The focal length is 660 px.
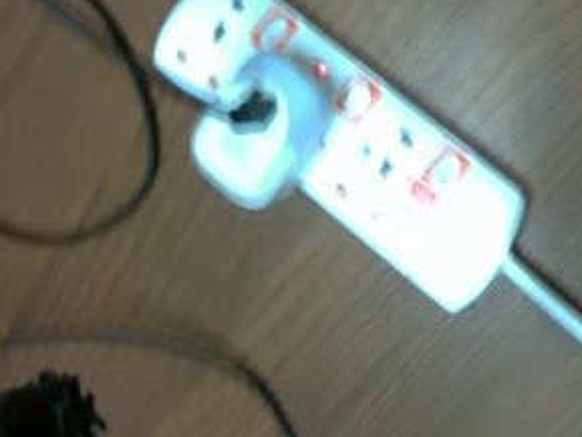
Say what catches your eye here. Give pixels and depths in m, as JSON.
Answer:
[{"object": "socket strip", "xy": [381, 176], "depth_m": 0.307}]

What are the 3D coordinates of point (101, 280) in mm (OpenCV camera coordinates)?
(-110, 37, 422)

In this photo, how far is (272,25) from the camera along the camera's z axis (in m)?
0.32

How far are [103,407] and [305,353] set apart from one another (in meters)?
0.14

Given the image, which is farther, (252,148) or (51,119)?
(51,119)

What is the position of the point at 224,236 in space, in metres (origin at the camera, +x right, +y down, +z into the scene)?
(-0.035, 0.010, 0.381)

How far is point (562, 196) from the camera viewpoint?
297 mm

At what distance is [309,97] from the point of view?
0.29 meters

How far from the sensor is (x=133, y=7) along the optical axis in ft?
1.24

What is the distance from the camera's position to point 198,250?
0.39 meters

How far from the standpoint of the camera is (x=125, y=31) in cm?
38.3

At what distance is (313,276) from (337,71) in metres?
0.11

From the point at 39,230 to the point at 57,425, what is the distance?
36.1cm

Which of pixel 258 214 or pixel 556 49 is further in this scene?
pixel 258 214

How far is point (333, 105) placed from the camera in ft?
1.00

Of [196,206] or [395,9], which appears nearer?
[395,9]

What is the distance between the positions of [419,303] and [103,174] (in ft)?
0.66

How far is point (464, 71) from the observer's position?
30.6 cm
